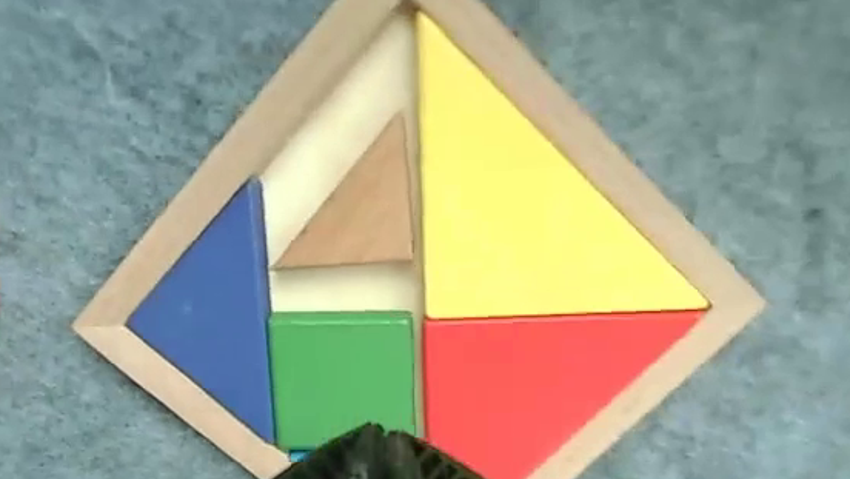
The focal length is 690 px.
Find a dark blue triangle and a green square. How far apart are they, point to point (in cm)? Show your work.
Dark blue triangle: at (204, 314), depth ≈ 17.0 cm
Green square: at (341, 364), depth ≈ 17.1 cm
Offset across the image ≈ 3.5 cm
Depth offset = 17.1 − 17.0 = 0.1 cm
Straight-line distance = √(offset across the image² + depth offset²) = √(3.5² + 0.1²) = 3.5 cm
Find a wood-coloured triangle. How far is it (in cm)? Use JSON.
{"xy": [361, 225], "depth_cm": 16.2}
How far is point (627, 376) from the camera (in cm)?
17.1
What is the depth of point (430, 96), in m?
0.153
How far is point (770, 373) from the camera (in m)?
0.180
